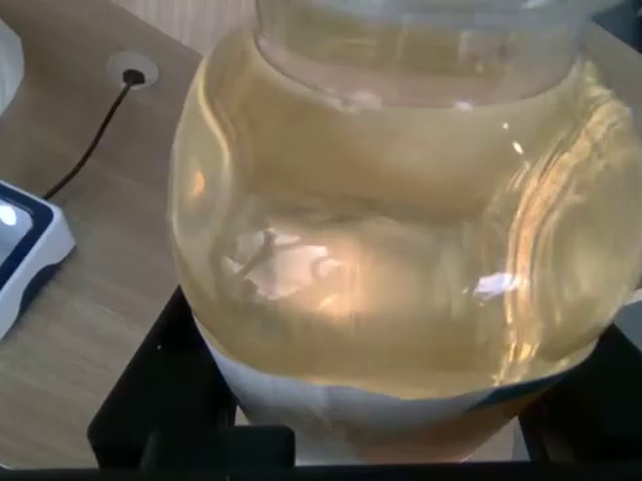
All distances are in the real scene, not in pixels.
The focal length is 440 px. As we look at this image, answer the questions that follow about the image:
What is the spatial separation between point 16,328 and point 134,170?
192 millimetres

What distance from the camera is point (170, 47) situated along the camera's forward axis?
560mm

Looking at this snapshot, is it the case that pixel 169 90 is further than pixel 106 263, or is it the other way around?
pixel 169 90

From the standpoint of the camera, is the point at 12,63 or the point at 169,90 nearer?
the point at 12,63

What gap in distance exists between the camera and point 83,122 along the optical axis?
0.474 meters

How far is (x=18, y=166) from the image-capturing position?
0.423 metres

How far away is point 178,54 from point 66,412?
434 millimetres

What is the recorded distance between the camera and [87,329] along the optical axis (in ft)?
1.267

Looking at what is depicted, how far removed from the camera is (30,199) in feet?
1.171

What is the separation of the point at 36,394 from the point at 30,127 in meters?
0.270

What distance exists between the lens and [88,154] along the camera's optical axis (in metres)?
0.454

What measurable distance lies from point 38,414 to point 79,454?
4.6 centimetres

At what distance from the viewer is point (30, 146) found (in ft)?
1.437

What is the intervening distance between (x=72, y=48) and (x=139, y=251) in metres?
0.279

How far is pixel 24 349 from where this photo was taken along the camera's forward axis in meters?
0.362

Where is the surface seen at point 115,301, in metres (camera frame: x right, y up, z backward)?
(-0.191, -0.057, -0.406)

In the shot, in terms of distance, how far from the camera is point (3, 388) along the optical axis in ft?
1.134

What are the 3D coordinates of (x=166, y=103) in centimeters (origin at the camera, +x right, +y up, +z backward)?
(-18.6, 16.6, -52.6)

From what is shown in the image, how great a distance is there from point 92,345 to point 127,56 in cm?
35.7

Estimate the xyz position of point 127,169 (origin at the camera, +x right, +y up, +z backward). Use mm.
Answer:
(-209, 78, -471)
